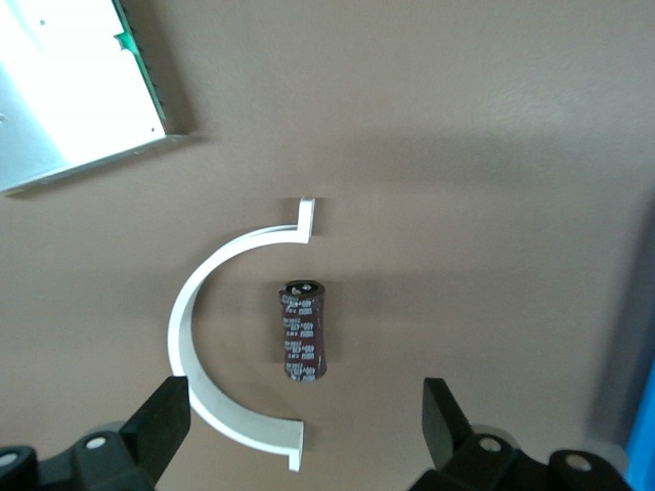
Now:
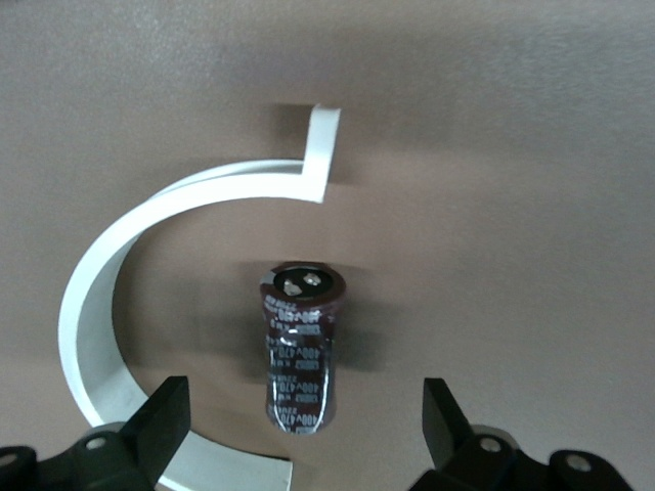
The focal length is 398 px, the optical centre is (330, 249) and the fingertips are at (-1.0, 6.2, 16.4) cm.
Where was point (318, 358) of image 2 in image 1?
[313, 328]
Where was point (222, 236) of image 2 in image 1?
[255, 268]
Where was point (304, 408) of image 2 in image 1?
[307, 363]
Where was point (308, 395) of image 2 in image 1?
[308, 353]
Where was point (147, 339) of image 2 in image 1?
[211, 334]
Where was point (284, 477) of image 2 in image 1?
[298, 429]
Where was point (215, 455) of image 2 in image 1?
[252, 418]
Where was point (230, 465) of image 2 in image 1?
[262, 423]
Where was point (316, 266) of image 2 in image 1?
[309, 281]
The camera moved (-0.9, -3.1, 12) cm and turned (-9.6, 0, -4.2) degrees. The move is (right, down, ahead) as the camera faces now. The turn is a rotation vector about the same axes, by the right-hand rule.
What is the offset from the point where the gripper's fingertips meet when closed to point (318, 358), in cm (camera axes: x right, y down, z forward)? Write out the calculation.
In image 1: (313, 328)
Lens distortion: small
Corrected for the turn = (313, 328) rotated by (9.6, 0, 4.2) degrees = (310, 259)
Parallax in y = 259 - 358 = -99 px
Pixels from centre = 259 - 249 = 10 px
Depth = (focal length * move down - pixels from centre * move ahead) / parallax = (398 * (-3.1) - 10 * 12) / (-99) = (-1233.8 - 120) / (-99) = -1353.8 / (-99) = 13.7 cm
Right of the camera = (x - centre x) * depth / focal length = (318 - 330) * 13.7 / 398 = -0.4 cm
Down from the camera = (y - centre y) * depth / focal length = (358 - 249) * 13.7 / 398 = 3.8 cm
From the fingertips = (right, down, depth) - fingertips = (-0.4, 3.8, 13.7) - (-1.0, 6.2, 16.4) = (0.6, -2.4, -2.7) cm
Between the fingers? no
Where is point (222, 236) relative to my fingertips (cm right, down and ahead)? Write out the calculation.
In image 1: (255, 268)
Lens distortion: small
Corrected for the turn = (255, 268) rotated by (9.6, 0, 4.2) degrees = (256, 196)
Parallax in y = 196 - 236 = -40 px
Pixels from centre = 196 - 249 = -53 px
Depth = (focal length * move down - pixels from centre * move ahead) / parallax = (398 * (-3.1) - (-53) * 12) / (-40) = (-1233.8 - (-636)) / (-40) = -597.8 / (-40) = 14.9 cm
Right of the camera = (x - centre x) * depth / focal length = (222 - 330) * 14.9 / 398 = -4.0 cm
Down from the camera = (y - centre y) * depth / focal length = (236 - 249) * 14.9 / 398 = -0.5 cm
From the fingertips = (right, down, depth) - fingertips = (-4.0, -0.5, 14.9) - (-1.0, 6.2, 16.4) = (-3.0, -6.7, -1.5) cm
Between the fingers? no
